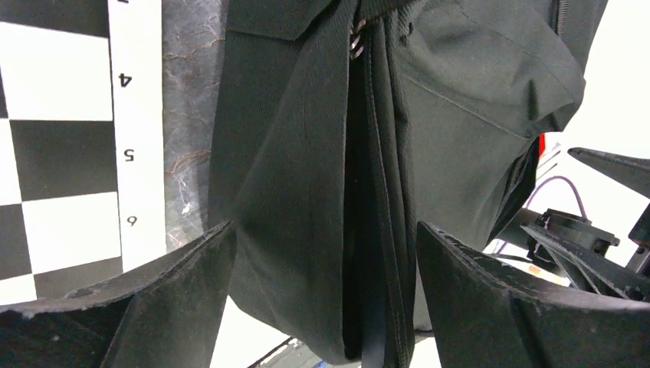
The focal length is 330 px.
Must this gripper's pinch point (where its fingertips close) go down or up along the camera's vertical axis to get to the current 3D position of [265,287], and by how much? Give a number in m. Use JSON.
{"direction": "down", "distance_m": 0.032}

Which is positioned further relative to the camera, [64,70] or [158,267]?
[64,70]

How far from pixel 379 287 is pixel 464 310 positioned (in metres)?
0.04

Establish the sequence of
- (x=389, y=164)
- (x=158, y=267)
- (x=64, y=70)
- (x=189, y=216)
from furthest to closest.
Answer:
(x=189, y=216) > (x=64, y=70) > (x=389, y=164) > (x=158, y=267)

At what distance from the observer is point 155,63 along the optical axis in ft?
0.54

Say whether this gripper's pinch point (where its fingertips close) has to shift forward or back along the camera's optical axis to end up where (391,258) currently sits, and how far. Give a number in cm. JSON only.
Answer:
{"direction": "back", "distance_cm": 2.9}

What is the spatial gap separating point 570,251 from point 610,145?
56.7 cm

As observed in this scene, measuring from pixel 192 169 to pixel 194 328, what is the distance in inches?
4.51

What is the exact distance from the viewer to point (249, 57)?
0.508ft

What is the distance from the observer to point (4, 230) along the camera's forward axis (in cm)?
14.5

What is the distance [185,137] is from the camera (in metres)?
0.18

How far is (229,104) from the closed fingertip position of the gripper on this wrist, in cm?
7.8

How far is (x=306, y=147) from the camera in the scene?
0.13 metres

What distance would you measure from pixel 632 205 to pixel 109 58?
880mm

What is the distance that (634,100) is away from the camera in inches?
23.61

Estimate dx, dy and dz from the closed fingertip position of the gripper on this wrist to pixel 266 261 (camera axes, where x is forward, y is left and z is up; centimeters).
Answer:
(0.5, 2.8, -1.7)

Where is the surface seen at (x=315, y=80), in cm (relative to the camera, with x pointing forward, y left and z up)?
(11.9, 0.5, 3.8)

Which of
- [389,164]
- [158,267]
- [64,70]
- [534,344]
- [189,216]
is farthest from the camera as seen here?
[189,216]

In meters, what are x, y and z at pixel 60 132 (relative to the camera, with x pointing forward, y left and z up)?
(0.148, 0.122, 0.024)

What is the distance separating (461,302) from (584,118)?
2.489ft

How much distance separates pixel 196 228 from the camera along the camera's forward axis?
208 mm

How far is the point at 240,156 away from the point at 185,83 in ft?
0.18

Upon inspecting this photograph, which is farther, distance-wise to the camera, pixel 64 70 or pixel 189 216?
pixel 189 216

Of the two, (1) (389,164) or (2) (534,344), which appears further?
(1) (389,164)

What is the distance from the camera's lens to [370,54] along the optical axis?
0.12 meters

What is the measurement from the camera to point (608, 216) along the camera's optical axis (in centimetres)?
69.8

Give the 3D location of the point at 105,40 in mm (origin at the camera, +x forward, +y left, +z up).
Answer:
(148, 101, 65)
